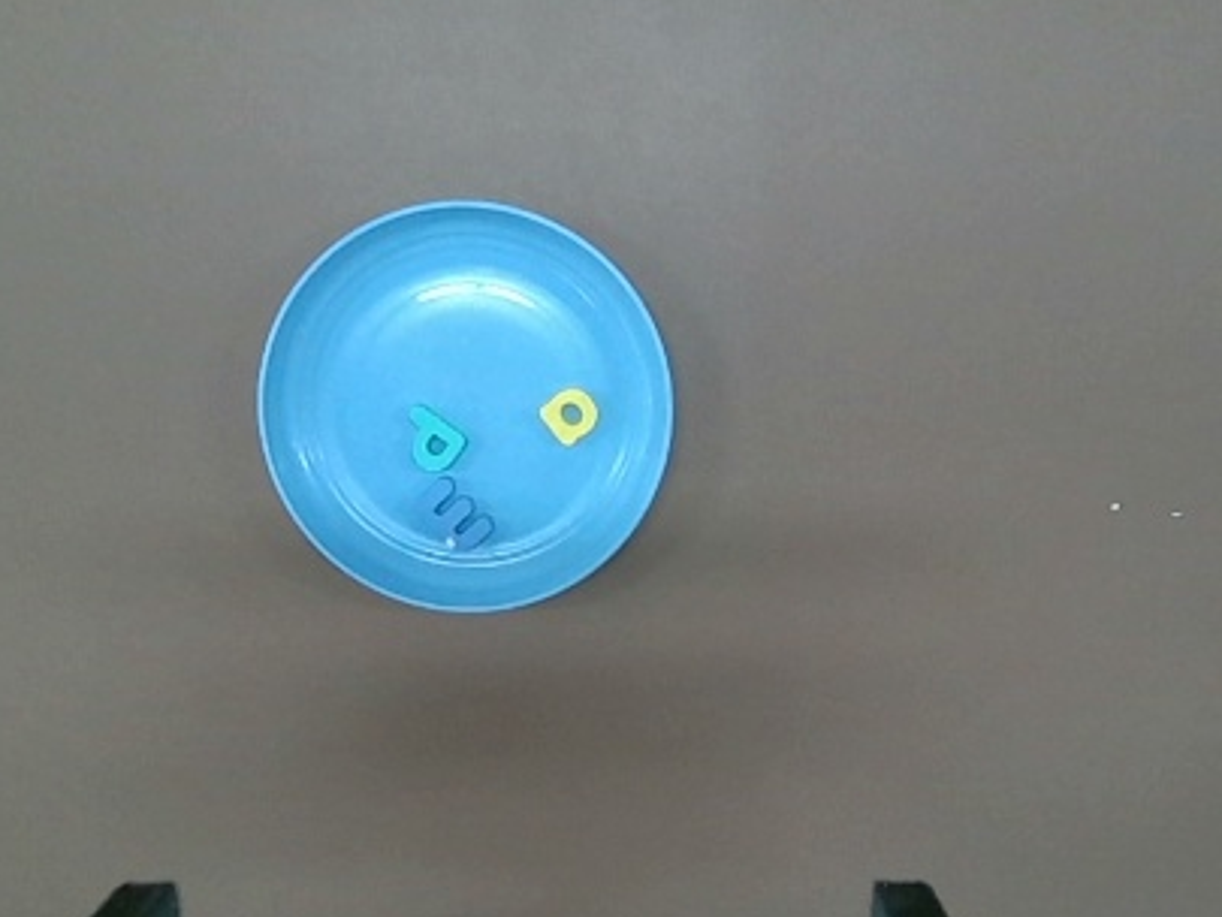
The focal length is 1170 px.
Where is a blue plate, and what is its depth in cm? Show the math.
Pixel: (463, 375)
Opposite edges: (260, 407), (671, 407)
Apparent size = 671 − 260 = 411 px
Actual size ≈ 19.5 cm
Distance from the camera = focal length × actual size ÷ apparent size = 1170 × 19.5 ÷ 411 = 55.5 cm
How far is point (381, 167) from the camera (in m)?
0.560
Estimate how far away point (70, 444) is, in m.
0.580
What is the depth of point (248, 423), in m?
0.580
